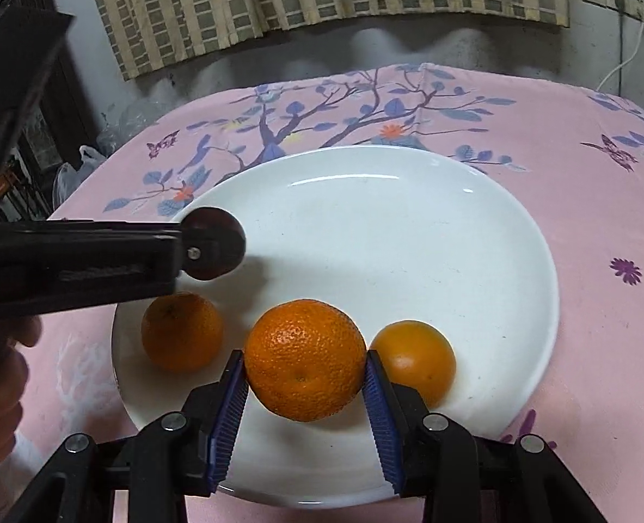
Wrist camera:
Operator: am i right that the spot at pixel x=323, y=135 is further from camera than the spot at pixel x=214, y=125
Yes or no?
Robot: no
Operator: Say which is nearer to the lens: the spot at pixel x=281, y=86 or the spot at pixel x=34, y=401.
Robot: the spot at pixel x=34, y=401
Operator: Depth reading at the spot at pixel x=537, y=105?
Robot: 34.1 cm
